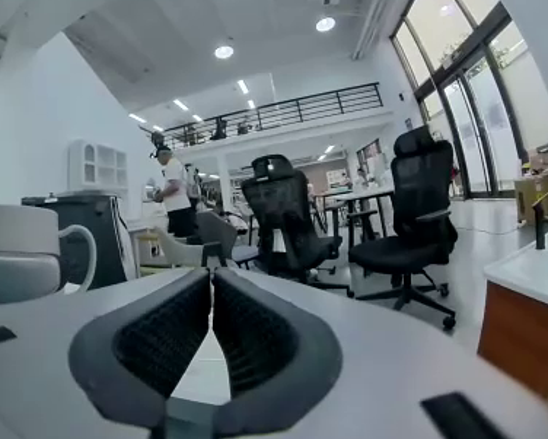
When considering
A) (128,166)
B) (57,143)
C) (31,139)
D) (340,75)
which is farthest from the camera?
(340,75)

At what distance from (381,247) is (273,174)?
2.732ft

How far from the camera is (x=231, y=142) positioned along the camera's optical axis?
238.49 inches

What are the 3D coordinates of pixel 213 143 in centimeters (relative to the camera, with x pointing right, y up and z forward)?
(-176.5, 224.9, 615.3)

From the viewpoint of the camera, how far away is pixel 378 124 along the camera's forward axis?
5.56 meters

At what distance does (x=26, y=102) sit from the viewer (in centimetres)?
87.4

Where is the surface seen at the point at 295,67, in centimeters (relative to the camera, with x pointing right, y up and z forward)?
(87.6, 449.6, 581.0)

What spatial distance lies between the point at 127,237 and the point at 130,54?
20.317 feet

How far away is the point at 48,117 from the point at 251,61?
585.7 cm

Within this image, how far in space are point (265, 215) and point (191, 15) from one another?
5741 millimetres

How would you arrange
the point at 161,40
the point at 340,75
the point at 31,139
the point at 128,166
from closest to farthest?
1. the point at 31,139
2. the point at 128,166
3. the point at 161,40
4. the point at 340,75

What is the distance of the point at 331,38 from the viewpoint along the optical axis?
199.94 inches

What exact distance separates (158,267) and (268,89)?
6784mm

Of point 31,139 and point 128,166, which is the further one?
point 128,166

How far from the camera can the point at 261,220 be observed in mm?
1648

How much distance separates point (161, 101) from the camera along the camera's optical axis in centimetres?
588.6

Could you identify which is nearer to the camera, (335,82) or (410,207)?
(410,207)

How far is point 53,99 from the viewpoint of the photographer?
1.61 meters

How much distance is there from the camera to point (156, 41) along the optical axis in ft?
13.75

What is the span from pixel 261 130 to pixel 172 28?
12.676 feet

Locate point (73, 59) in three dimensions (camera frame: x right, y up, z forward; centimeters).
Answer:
(-295.6, 232.5, 182.2)

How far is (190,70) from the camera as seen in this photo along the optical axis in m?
5.62
